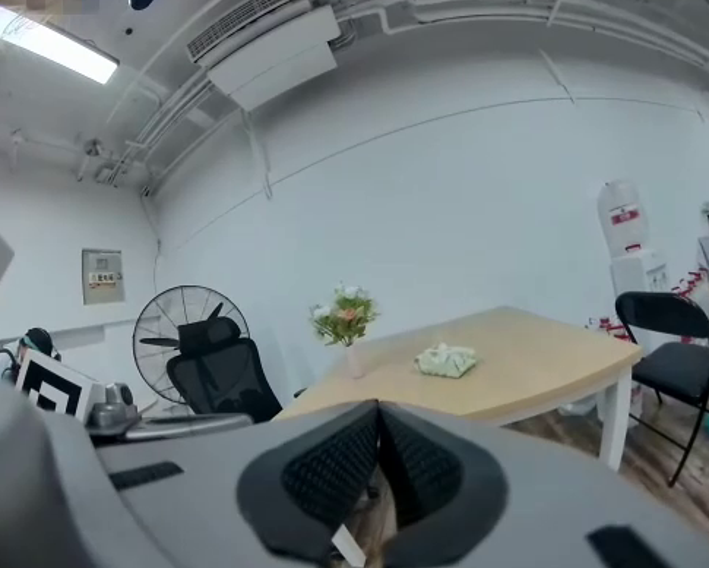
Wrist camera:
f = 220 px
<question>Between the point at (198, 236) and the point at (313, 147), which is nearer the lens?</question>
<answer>The point at (313, 147).</answer>
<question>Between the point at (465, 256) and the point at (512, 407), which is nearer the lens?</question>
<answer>The point at (512, 407).</answer>
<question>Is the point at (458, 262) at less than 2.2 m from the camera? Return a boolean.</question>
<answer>True</answer>
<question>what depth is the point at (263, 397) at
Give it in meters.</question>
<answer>About 1.1 m.</answer>
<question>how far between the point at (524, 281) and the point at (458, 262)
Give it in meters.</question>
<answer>About 0.4 m.</answer>
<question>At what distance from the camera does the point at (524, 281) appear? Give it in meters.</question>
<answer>About 1.1 m.</answer>
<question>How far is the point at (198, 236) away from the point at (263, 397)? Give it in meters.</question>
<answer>About 1.8 m.</answer>
